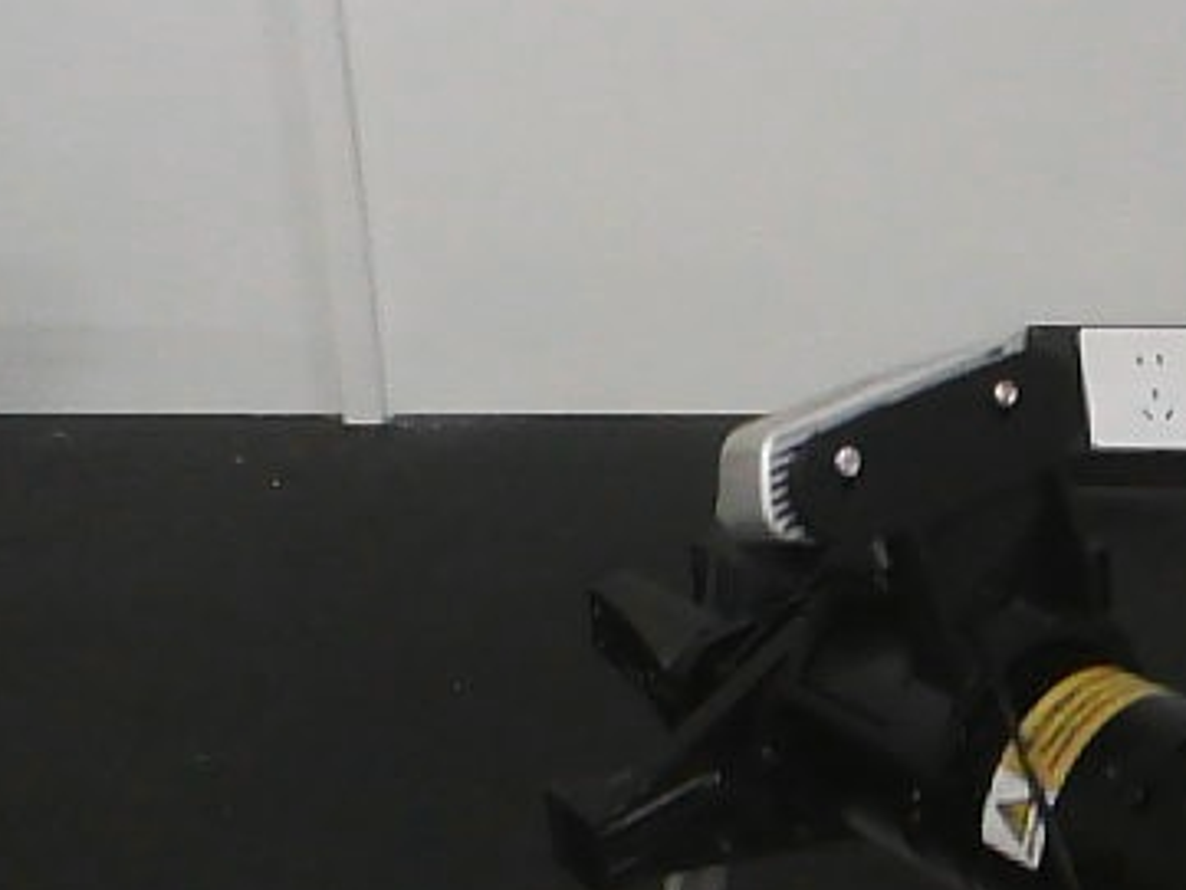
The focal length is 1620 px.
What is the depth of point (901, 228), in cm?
102.4
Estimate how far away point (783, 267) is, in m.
1.037
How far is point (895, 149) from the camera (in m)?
1.001
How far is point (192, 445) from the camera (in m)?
1.052
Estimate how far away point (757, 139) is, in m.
1.001
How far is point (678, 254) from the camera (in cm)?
103.8
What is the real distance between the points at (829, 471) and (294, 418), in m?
0.823
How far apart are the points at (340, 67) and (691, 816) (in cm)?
71.1
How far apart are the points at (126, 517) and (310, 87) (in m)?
0.284
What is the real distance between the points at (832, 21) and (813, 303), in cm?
18.5
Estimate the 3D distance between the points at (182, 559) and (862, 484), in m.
0.711
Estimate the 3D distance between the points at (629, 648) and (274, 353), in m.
0.707
